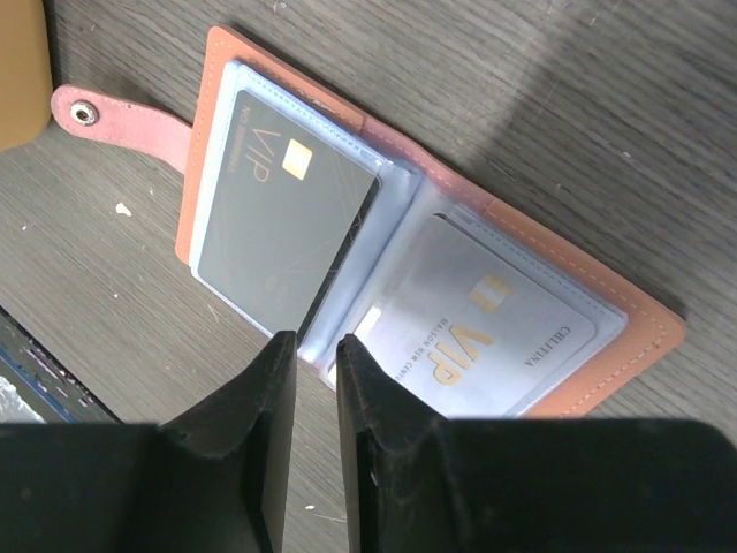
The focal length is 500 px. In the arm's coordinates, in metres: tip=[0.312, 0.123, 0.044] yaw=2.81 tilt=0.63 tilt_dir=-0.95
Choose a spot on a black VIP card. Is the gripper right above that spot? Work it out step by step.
Black VIP card: at (294, 192)
Where the gripper would land: (354, 302)
Offset right in the image ≈ -0.023 m
Offset up in the image ≈ 0.036 m
Image right, in the arm's axes = (cos(yaw), sin(yaw)) = (cos(2.81), sin(2.81)) = (-0.946, 0.326)
Image up, in the arm's axes = (-sin(yaw), cos(yaw)) = (-0.326, -0.946)
Move = offset right * image right + offset up * image up = -0.023 * (-0.946, 0.326) + 0.036 * (-0.326, -0.946) = (0.010, -0.042) m
Target = tip + move = (0.312, 0.123) + (0.010, -0.042) = (0.322, 0.081) m
Distance to move = sqrt(0.010^2 + (-0.042)^2) = 0.043 m
Lined up (within 0.02 m)? 0.043 >= 0.02, so no
